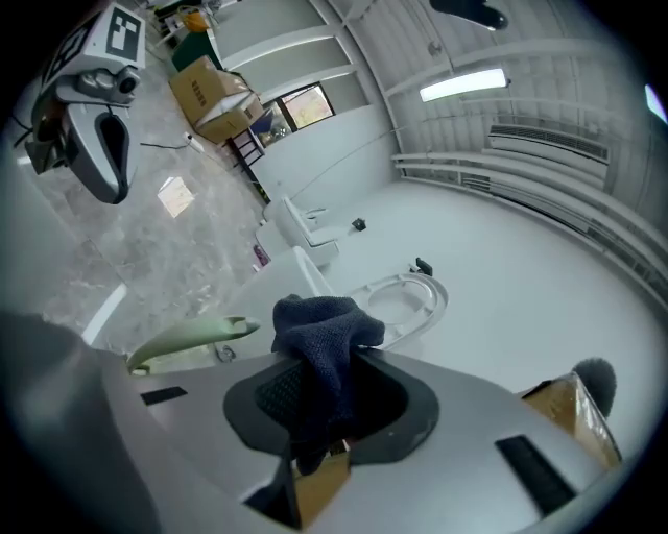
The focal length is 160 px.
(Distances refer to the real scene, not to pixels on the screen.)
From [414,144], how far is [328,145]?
1.61m

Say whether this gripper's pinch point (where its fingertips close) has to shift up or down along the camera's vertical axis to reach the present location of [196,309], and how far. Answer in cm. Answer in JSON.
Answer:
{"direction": "down", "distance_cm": 9.2}

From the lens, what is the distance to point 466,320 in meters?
0.76

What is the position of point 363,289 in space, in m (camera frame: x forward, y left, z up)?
(0.862, -0.156, -0.117)

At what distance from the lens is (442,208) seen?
1.63 meters

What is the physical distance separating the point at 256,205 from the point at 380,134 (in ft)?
8.55

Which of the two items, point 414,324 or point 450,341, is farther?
point 450,341

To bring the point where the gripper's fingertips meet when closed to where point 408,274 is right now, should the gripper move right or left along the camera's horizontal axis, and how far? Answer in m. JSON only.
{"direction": "right", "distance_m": 0.432}

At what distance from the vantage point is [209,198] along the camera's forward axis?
83.1 centimetres

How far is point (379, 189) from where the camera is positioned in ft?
9.44

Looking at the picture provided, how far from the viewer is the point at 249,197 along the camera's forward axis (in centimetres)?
174.3

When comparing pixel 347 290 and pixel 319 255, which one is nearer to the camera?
pixel 347 290

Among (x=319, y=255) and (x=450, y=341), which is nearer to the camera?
(x=450, y=341)

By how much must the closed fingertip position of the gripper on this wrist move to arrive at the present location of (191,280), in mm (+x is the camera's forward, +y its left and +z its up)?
(373, 544, 9)

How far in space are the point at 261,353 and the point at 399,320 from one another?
60.7 cm

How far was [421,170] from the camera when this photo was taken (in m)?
2.46

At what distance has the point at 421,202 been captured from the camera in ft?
6.24

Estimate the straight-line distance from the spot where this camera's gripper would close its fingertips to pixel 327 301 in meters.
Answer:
0.03

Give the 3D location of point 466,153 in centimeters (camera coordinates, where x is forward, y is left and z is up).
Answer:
(132.8, -158.1, 139.2)

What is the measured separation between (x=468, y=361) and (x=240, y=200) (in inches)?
85.84

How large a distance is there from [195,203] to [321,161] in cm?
237.6

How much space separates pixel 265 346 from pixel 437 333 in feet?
2.98

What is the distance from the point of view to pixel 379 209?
2.23m

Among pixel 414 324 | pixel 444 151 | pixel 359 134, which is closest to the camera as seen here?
pixel 414 324

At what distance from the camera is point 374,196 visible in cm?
267.7

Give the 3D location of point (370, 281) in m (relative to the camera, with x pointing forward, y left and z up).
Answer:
(1.320, -0.293, -0.108)

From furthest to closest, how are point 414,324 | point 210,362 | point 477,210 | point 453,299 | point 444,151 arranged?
1. point 444,151
2. point 477,210
3. point 453,299
4. point 414,324
5. point 210,362
